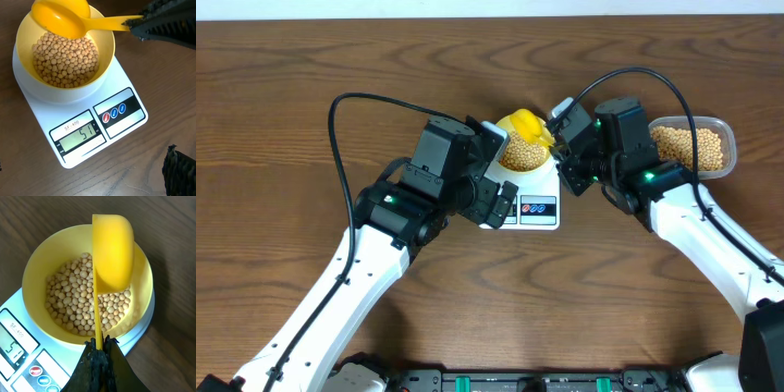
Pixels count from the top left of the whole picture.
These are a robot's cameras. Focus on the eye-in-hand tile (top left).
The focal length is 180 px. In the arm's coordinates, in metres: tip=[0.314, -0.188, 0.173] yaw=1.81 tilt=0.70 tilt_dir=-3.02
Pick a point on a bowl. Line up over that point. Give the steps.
Bowl: at (108, 51)
Spot straight below the gripper: (70, 148)
Offset right in the picture ~ 0.045 m
Offset up in the picture ~ 0.124 m
Picture right, in the arm's axes = (cos(yaw), sin(yaw)) = (cos(1.81), sin(1.81)) = (-0.237, 0.972)
Picture up, in the arm's axes = (-sin(yaw), cos(yaw)) = (-0.972, -0.237)
Move = offset right * picture right + offset up * picture up = 0.045 * (-0.237, 0.972) + 0.124 * (-0.972, -0.237) = (-0.131, 0.014) m
Goal = tip + move = (0.314, -0.188) + (-0.131, 0.014) = (0.183, -0.174) m
Length of the move = sqrt((-0.131)**2 + 0.014**2) = 0.132 m
Lined up to begin with (within 0.02 m)? 0.132 >= 0.02, so no
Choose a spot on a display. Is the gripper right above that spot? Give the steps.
Display: at (78, 135)
Spot straight below the gripper: (70, 148)
Offset right in the picture ~ 0.012 m
Offset up in the picture ~ 0.019 m
Picture right, in the arm's axes = (cos(yaw), sin(yaw)) = (cos(1.81), sin(1.81)) = (-0.237, 0.972)
Picture up, in the arm's axes = (-sin(yaw), cos(yaw)) = (-0.972, -0.237)
Move = offset right * picture right + offset up * picture up = 0.012 * (-0.237, 0.972) + 0.019 * (-0.972, -0.237) = (-0.021, 0.007) m
Goal = tip + move = (0.314, -0.188) + (-0.021, 0.007) = (0.293, -0.181) m
Length of the move = sqrt((-0.021)**2 + 0.007**2) = 0.022 m
Lined up (within 0.02 m)? 0.022 >= 0.02, so no
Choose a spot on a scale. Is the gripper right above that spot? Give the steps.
Scale: at (37, 111)
Spot straight below the gripper: (70, 148)
Offset right in the picture ~ -0.047 m
Offset up in the picture ~ 0.052 m
Picture right, in the arm's axes = (cos(yaw), sin(yaw)) = (cos(1.81), sin(1.81)) = (-0.237, 0.972)
Picture up, in the arm's axes = (-sin(yaw), cos(yaw)) = (-0.972, -0.237)
Move = offset right * picture right + offset up * picture up = -0.047 * (-0.237, 0.972) + 0.052 * (-0.972, -0.237) = (-0.039, -0.058) m
Goal = tip + move = (0.314, -0.188) + (-0.039, -0.058) = (0.275, -0.246) m
Length of the move = sqrt((-0.039)**2 + (-0.058)**2) = 0.070 m
Lined up (within 0.02 m)? 0.070 >= 0.02, so no
